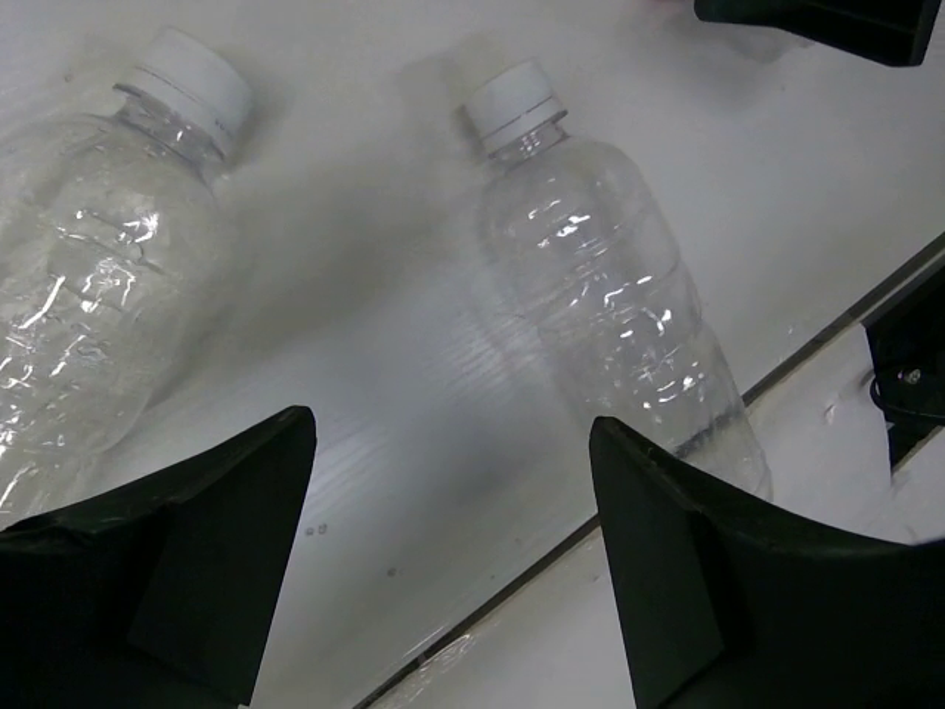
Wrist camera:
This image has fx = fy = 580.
Which way must you shift to be aligned with the white-capped bottle at (x=576, y=232): left or right? Reply in plain English.
Answer:
I'd say right.
The distance from the gripper fingertips to the white cap at (x=179, y=73) is what (centimeters)? Reply in plain English.
Answer:
Approximately 11.9 cm.
how far do I still have to push forward to be even with the white-capped bottle at (x=576, y=232)
Give it in centimeters. Reply in plain English.
Answer:
Around 12.6 cm forward.
